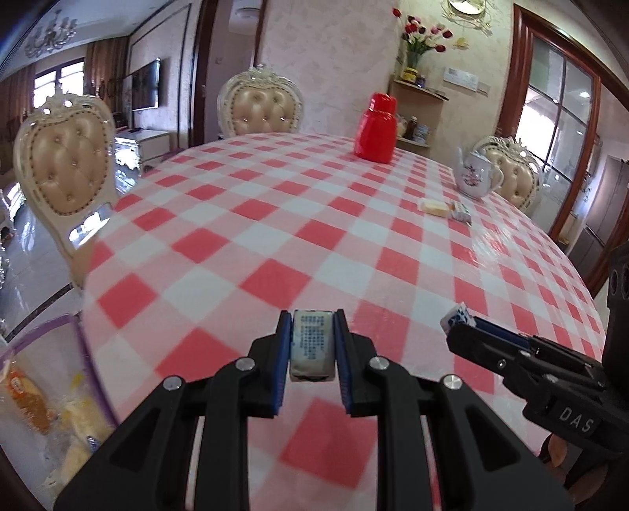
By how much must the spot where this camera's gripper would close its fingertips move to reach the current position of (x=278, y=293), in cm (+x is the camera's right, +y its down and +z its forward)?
(-3.4, 0.0, 10.2)

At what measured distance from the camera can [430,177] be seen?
72.3 centimetres

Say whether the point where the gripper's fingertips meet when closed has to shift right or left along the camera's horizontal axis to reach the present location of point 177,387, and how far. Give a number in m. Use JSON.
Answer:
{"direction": "left", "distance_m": 0.045}

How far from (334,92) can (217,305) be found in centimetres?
153.6

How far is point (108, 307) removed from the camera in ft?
0.567

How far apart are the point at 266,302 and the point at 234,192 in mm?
252

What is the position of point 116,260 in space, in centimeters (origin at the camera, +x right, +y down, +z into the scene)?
(-23.9, 0.3, 22.2)

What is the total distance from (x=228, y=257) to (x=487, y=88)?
5.950 ft

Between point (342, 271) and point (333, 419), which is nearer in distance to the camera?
point (333, 419)

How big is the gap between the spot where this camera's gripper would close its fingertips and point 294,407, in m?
0.074

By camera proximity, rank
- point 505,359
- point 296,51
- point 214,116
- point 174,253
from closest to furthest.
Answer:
1. point 505,359
2. point 174,253
3. point 296,51
4. point 214,116

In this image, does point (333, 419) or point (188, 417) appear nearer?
point (188, 417)

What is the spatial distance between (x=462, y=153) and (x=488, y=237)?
1.311 feet

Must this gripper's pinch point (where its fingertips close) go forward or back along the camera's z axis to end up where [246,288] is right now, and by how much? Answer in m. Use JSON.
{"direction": "forward", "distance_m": 0.101}

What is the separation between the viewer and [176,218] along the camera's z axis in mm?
310

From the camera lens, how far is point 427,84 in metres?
1.196

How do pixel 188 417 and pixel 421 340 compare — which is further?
pixel 421 340

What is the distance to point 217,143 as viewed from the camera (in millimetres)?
685

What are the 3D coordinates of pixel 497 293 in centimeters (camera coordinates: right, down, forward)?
(27.7, 5.3, 28.4)

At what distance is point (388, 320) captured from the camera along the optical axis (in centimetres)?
22.4

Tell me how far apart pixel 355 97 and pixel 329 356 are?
1.536 meters

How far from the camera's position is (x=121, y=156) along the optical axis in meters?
2.349

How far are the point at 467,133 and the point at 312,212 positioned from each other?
1.548 m

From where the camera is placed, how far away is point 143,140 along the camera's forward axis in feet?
6.795

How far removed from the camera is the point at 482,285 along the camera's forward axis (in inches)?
11.65

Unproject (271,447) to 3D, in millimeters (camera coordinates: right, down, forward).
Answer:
(-27, 124, 121)

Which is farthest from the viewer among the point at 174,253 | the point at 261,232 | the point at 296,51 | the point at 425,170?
the point at 296,51
